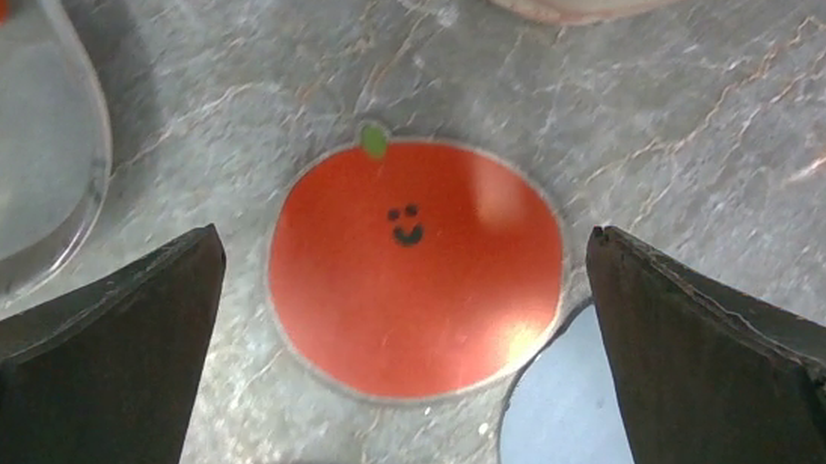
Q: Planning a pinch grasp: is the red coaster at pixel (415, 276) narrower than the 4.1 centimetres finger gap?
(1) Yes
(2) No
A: (2)
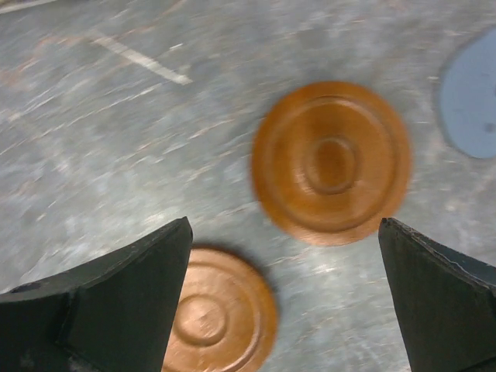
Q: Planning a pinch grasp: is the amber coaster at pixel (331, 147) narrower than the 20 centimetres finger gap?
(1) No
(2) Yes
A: (2)
